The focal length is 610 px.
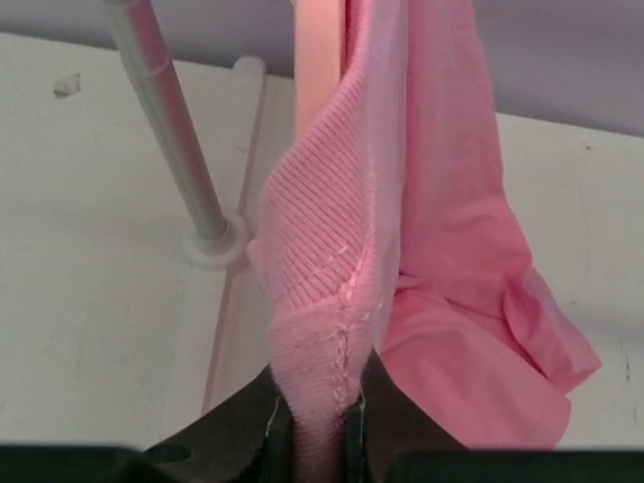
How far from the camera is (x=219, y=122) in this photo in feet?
1.96

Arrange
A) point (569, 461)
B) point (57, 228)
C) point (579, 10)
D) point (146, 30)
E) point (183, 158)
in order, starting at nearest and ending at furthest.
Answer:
point (569, 461)
point (146, 30)
point (183, 158)
point (579, 10)
point (57, 228)

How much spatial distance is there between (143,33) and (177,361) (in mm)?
278

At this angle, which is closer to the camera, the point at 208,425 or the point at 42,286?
the point at 208,425

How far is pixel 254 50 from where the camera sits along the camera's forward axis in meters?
0.61

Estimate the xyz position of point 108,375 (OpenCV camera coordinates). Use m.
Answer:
(-0.175, 0.111, 0.506)

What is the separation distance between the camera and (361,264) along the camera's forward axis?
8.7cm

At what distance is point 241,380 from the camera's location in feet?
1.64

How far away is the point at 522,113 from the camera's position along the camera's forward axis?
23.29 inches

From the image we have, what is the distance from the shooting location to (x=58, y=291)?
1.765ft

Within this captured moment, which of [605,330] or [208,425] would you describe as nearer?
[208,425]

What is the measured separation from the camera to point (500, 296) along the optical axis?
39.5 centimetres

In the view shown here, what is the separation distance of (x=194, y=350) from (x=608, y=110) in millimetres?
430

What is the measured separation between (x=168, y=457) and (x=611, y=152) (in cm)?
58.3

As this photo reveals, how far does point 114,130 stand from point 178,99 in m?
0.28

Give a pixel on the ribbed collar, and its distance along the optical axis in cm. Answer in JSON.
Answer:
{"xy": [327, 283], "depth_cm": 8.5}

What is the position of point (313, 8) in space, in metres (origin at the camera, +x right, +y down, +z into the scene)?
(-0.001, -0.033, 0.090)

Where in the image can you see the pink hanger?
(322, 32)

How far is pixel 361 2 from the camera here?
93mm
